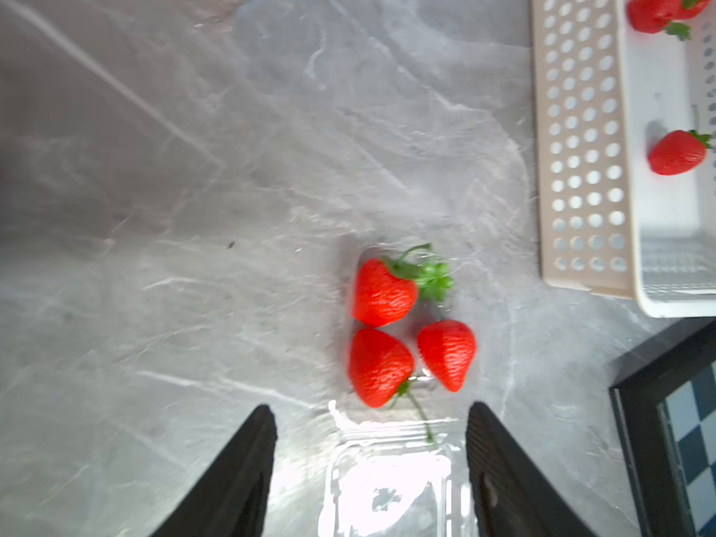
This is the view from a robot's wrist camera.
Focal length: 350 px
remaining stroke from the fingertips to the strawberries: 10.6 centimeters.
side offset from the jaws to the strawberries: Right 0.4 centimeters.
